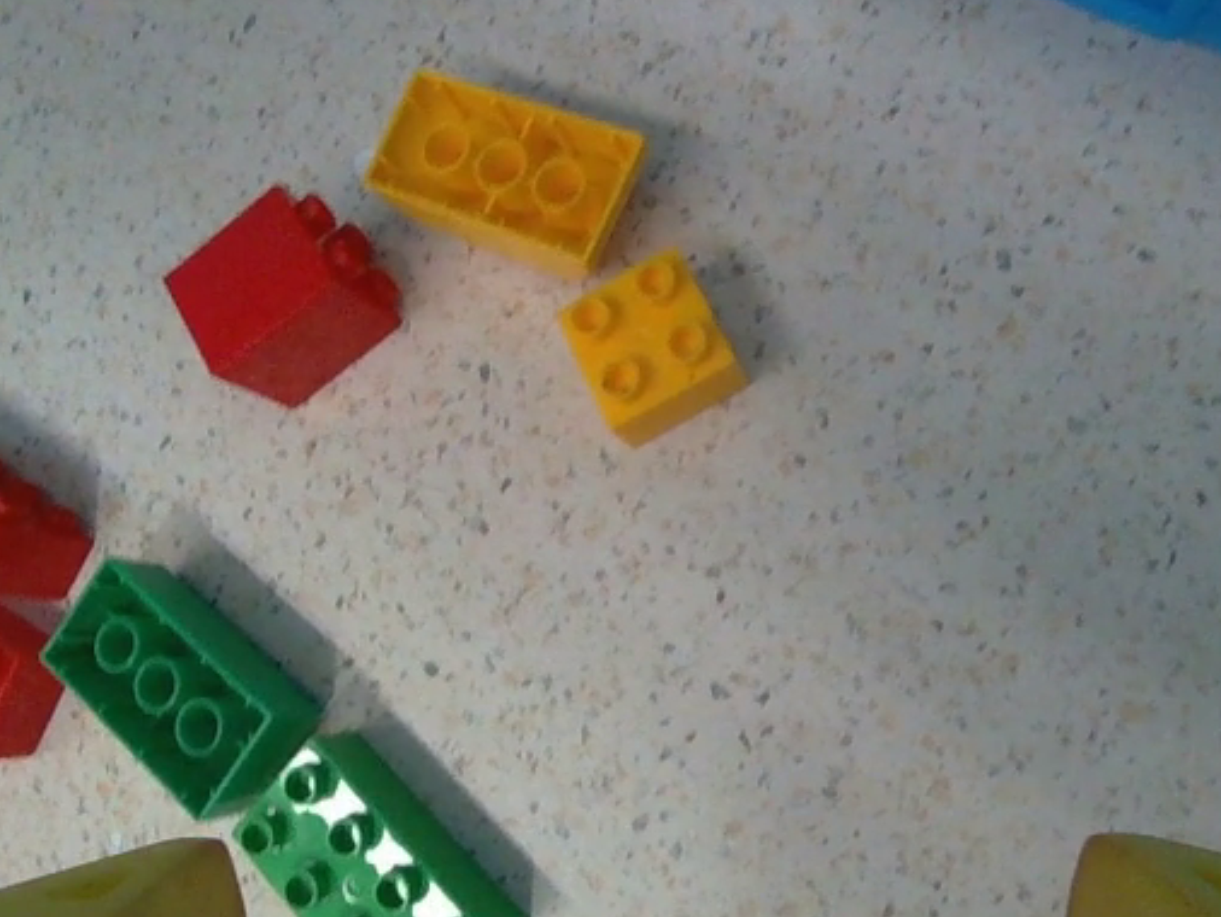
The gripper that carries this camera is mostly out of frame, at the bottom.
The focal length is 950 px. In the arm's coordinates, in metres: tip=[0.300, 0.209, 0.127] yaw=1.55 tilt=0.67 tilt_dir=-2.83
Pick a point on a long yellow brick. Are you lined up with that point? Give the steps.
Long yellow brick: at (505, 170)
Spot straight below the gripper: (783, 782)
Gap right in the image ≈ -0.060 m
Gap up in the image ≈ 0.143 m
Image right, in the arm's axes = (cos(yaw), sin(yaw)) = (cos(1.55), sin(1.55)) = (0.021, 1.000)
Image up, in the arm's axes = (-sin(yaw), cos(yaw)) = (-1.000, 0.021)
Move = gap right · image right + gap up · image up = -0.060 · (0.021, 1.000) + 0.143 · (-1.000, 0.021) = (-0.144, -0.057) m
New position = tip + move = (0.300, 0.209) + (-0.144, -0.057) = (0.156, 0.152) m
Length of the move = √((-0.144)² + (-0.057)²) = 0.155 m
Lined up (within 0.02 m)? 0.155 ≥ 0.02, so no
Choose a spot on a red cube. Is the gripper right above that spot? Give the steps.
Red cube: at (285, 293)
Spot straight below the gripper: (783, 782)
Gap right in the image ≈ -0.107 m
Gap up in the image ≈ 0.111 m
Image right, in the arm's axes = (cos(yaw), sin(yaw)) = (cos(1.55), sin(1.55)) = (0.021, 1.000)
Image up, in the arm's axes = (-sin(yaw), cos(yaw)) = (-1.000, 0.021)
Move = gap right · image right + gap up · image up = -0.107 · (0.021, 1.000) + 0.111 · (-1.000, 0.021) = (-0.113, -0.105) m
New position = tip + move = (0.300, 0.209) + (-0.113, -0.105) = (0.187, 0.104) m
Length of the move = √((-0.113)² + (-0.105)²) = 0.154 m
Lined up (within 0.02 m)? 0.154 ≥ 0.02, so no
